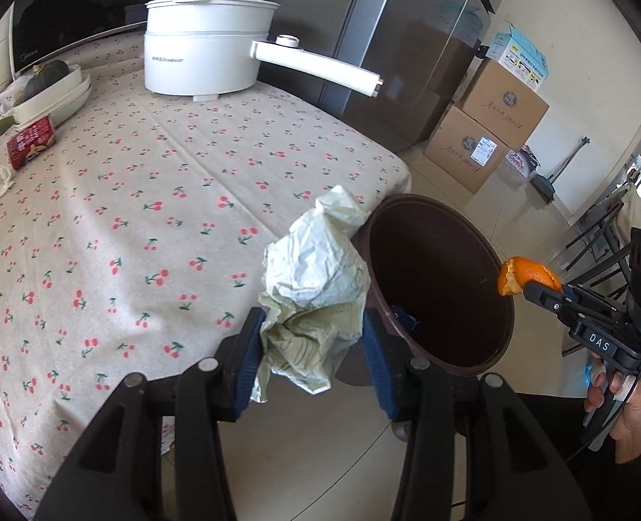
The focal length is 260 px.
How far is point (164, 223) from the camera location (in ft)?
0.597

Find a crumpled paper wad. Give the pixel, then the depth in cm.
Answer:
(316, 280), 10.4 cm

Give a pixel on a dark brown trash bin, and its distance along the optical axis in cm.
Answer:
[447,280], 42.5 cm

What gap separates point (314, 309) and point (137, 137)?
1.012ft

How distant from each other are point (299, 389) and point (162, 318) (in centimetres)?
36.3

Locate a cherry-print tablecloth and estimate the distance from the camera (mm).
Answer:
[156, 187], 202 mm

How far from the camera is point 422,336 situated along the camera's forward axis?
492mm

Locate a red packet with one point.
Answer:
(29, 143)

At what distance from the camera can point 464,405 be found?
6.4cm

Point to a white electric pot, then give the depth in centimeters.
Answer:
(206, 47), 24.9 centimeters

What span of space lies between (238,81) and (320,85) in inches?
8.66

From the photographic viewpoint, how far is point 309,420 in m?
0.410

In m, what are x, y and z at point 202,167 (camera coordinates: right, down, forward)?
(-0.121, -0.095, 0.234)

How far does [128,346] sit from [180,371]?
0.038 meters

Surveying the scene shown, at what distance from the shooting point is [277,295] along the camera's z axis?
0.352ft

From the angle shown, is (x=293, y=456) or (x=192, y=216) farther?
(x=293, y=456)

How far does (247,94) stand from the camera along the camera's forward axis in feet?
1.215

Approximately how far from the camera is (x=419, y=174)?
0.964 m

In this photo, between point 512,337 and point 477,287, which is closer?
point 477,287

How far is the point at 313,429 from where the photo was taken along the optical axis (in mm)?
402

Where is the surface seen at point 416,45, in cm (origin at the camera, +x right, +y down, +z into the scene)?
(24.0, -51.9, 43.8)

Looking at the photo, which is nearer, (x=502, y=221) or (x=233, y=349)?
(x=233, y=349)

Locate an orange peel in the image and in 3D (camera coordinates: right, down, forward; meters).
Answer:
(525,276), at (0.189, 0.017, 0.184)
